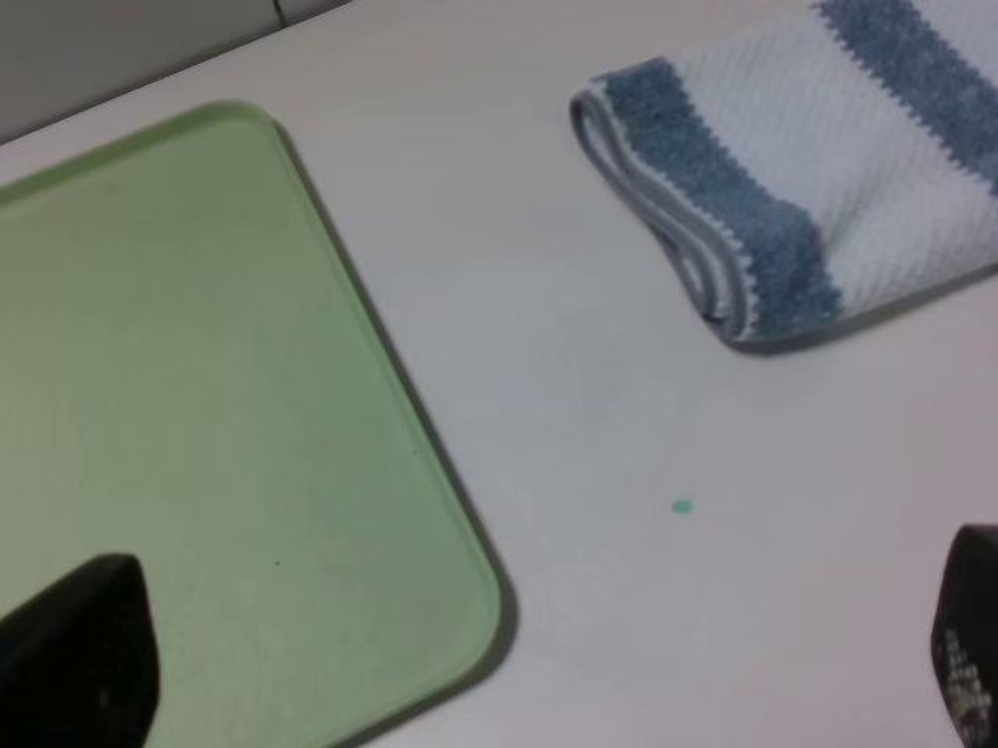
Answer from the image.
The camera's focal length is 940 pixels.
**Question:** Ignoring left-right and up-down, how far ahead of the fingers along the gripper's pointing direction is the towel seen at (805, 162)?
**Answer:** 359mm more.

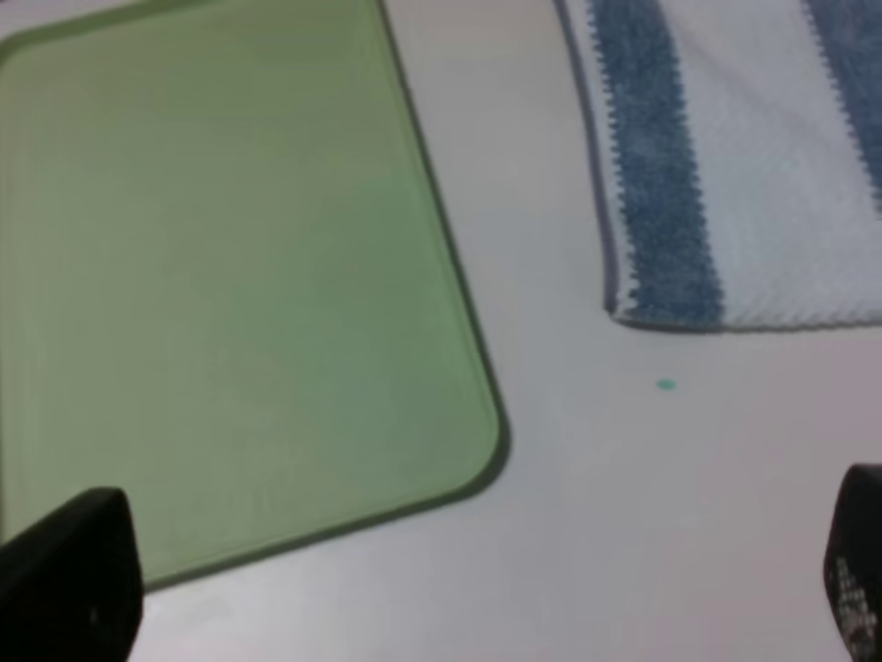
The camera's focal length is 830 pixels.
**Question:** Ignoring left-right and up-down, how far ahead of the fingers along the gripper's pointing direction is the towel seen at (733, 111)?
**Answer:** 395mm more.

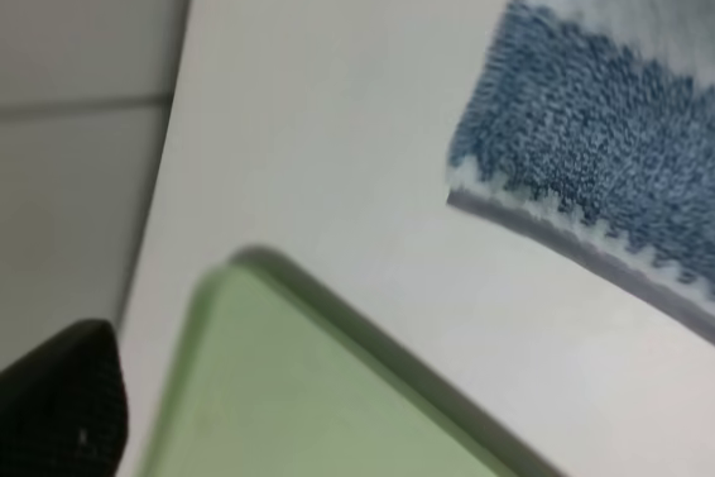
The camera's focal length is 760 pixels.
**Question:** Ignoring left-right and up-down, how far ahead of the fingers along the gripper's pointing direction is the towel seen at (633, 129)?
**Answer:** 97mm more.

